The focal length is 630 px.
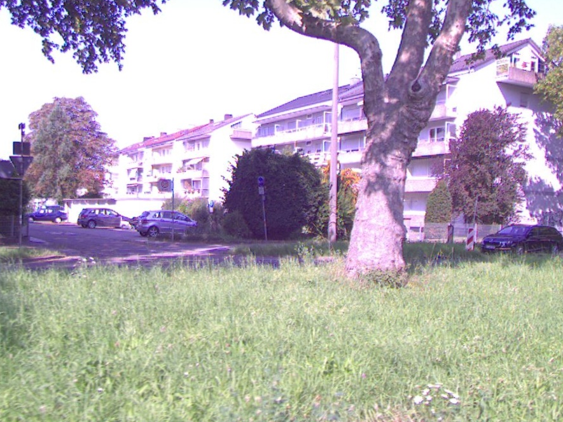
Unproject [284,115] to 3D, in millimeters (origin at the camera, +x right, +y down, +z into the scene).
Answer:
(250, -10248, 70884)

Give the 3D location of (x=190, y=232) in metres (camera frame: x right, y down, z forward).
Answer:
(-4.33, 0.97, 29.48)

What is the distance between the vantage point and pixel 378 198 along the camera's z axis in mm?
9539

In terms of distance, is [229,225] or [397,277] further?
[229,225]

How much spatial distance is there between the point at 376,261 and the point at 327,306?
2.90 m

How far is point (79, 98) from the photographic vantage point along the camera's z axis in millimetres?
72466

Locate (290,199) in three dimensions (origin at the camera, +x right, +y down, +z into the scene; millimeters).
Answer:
(411, -539, 30825)

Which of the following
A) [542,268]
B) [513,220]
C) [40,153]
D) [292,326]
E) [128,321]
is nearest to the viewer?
[292,326]

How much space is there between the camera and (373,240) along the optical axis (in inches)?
374

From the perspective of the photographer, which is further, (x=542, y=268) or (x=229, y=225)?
(x=229, y=225)

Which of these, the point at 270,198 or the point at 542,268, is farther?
the point at 270,198

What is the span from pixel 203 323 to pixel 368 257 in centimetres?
440

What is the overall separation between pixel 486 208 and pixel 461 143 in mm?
4478

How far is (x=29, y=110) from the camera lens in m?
71.5

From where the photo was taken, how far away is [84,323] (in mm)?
4931

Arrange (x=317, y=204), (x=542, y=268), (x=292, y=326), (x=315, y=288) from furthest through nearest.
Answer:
(x=317, y=204) → (x=542, y=268) → (x=315, y=288) → (x=292, y=326)

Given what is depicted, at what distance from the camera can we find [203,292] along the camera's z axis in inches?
283

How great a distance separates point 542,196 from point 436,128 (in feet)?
33.6

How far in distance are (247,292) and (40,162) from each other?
70009 mm

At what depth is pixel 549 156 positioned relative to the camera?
54141mm

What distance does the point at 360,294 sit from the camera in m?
8.02

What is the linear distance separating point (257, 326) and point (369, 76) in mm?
5461

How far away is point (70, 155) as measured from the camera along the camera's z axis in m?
68.4
